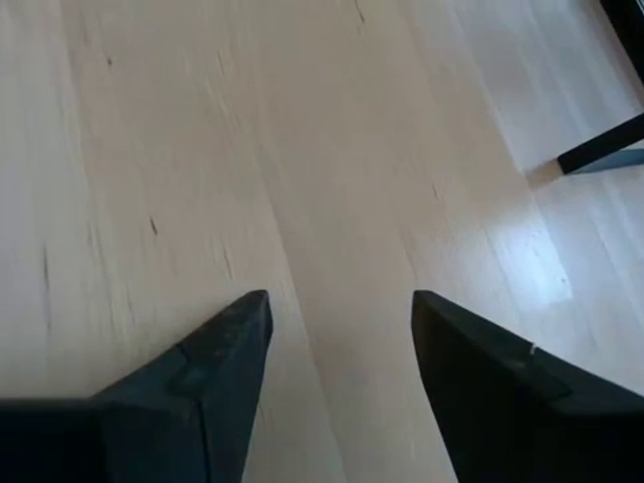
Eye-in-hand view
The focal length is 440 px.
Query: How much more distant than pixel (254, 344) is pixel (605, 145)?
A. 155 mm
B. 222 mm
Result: A
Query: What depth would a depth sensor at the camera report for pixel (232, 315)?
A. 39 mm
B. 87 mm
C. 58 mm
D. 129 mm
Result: B
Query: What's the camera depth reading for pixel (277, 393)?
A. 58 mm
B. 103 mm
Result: B
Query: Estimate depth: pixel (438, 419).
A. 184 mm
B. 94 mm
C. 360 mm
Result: B
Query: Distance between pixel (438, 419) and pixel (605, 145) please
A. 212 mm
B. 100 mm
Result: A
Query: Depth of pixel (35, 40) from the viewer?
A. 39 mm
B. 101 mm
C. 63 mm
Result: B
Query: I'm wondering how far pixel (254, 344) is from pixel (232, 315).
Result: 7 mm
